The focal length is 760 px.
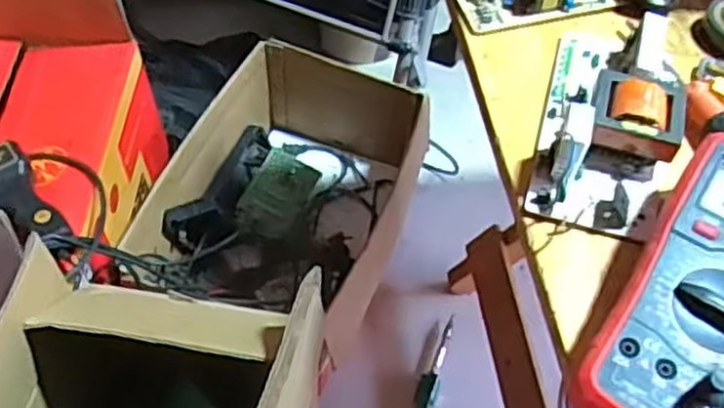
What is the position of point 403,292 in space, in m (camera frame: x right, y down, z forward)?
(0.059, 0.125, 1.073)

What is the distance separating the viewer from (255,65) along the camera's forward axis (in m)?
1.029

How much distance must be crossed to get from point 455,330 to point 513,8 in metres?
0.538

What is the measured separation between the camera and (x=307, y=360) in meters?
0.631

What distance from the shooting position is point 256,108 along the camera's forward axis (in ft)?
3.506

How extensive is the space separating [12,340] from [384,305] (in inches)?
21.78

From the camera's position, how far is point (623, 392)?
1.164 ft

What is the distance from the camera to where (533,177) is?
466mm

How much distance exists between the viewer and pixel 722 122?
47.3 centimetres

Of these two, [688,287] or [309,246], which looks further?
[309,246]

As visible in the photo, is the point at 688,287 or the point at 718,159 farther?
the point at 718,159

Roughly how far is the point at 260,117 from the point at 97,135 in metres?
0.290

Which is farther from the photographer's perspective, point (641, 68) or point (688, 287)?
point (641, 68)

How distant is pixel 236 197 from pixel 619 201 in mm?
704

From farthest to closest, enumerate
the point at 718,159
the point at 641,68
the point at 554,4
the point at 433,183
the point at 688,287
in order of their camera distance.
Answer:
the point at 433,183 > the point at 554,4 > the point at 641,68 > the point at 718,159 > the point at 688,287

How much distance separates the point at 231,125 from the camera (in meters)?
1.022

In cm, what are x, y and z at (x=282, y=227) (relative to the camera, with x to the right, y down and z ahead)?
(-10.6, 3.2, 100.8)

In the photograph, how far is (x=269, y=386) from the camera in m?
0.564

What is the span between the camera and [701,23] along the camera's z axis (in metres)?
0.549

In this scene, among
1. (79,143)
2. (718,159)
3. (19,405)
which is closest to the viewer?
(718,159)

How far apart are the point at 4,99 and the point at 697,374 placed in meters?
0.816

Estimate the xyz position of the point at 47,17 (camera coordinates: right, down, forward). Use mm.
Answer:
(-373, -222, 896)

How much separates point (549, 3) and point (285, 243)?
1.806 feet
